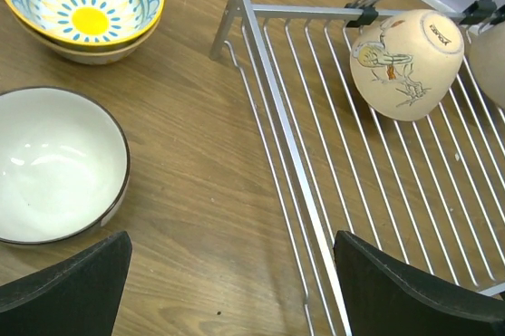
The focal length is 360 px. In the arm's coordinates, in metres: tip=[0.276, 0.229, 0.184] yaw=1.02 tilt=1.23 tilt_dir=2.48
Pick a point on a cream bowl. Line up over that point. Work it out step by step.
Cream bowl: at (42, 153)
Where the gripper would land: (183, 281)
Gap right in the image ~ -0.116 m
Gap up in the image ~ 0.092 m
Image right, in the arm's axes = (cos(yaw), sin(yaw)) = (cos(1.02), sin(1.02)) = (0.523, 0.852)
Image up, in the arm's axes = (-sin(yaw), cos(yaw)) = (-0.852, 0.523)
Move = gap right * image right + gap up * image up = -0.116 * (0.523, 0.852) + 0.092 * (-0.852, 0.523) = (-0.139, -0.051) m
Target = tip + move = (0.276, 0.229) + (-0.139, -0.051) = (0.137, 0.178) m
Length of the move = sqrt((-0.139)**2 + (-0.051)**2) = 0.148 m
Lined up before the move (within 0.02 m)? 0.148 >= 0.02, so no
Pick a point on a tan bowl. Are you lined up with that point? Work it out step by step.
Tan bowl: at (101, 58)
Where the gripper would land: (183, 281)
Gap right in the image ~ -0.082 m
Gap up in the image ~ 0.173 m
Image right, in the arm's axes = (cos(yaw), sin(yaw)) = (cos(1.02), sin(1.02)) = (0.523, 0.852)
Image up, in the arm's axes = (-sin(yaw), cos(yaw)) = (-0.852, 0.523)
Move = gap right * image right + gap up * image up = -0.082 * (0.523, 0.852) + 0.173 * (-0.852, 0.523) = (-0.190, 0.021) m
Target = tip + move = (0.276, 0.229) + (-0.190, 0.021) = (0.086, 0.250) m
Length of the move = sqrt((-0.190)**2 + 0.021**2) = 0.191 m
Lined up (within 0.02 m)? 0.191 >= 0.02, so no
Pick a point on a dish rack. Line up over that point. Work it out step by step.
Dish rack: at (433, 189)
Where the gripper would land: (183, 281)
Gap right in the image ~ 0.287 m
Gap up in the image ~ 0.110 m
Image right, in the arm's axes = (cos(yaw), sin(yaw)) = (cos(1.02), sin(1.02)) = (0.523, 0.852)
Image up, in the arm's axes = (-sin(yaw), cos(yaw)) = (-0.852, 0.523)
Move = gap right * image right + gap up * image up = 0.287 * (0.523, 0.852) + 0.110 * (-0.852, 0.523) = (0.056, 0.302) m
Target = tip + move = (0.276, 0.229) + (0.056, 0.302) = (0.332, 0.531) m
Length of the move = sqrt(0.056**2 + 0.302**2) = 0.307 m
Lined up before the move (within 0.02 m)? 0.307 >= 0.02, so no
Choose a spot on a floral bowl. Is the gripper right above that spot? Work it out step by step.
Floral bowl: at (89, 13)
Where the gripper would land: (183, 281)
Gap right in the image ~ -0.101 m
Gap up in the image ~ 0.235 m
Image right, in the arm's axes = (cos(yaw), sin(yaw)) = (cos(1.02), sin(1.02)) = (0.523, 0.852)
Image up, in the arm's axes = (-sin(yaw), cos(yaw)) = (-0.852, 0.523)
Move = gap right * image right + gap up * image up = -0.101 * (0.523, 0.852) + 0.235 * (-0.852, 0.523) = (-0.253, 0.037) m
Target = tip + move = (0.276, 0.229) + (-0.253, 0.037) = (0.023, 0.266) m
Length of the move = sqrt((-0.253)**2 + 0.037**2) = 0.256 m
Lined up (within 0.02 m)? 0.256 >= 0.02, so no
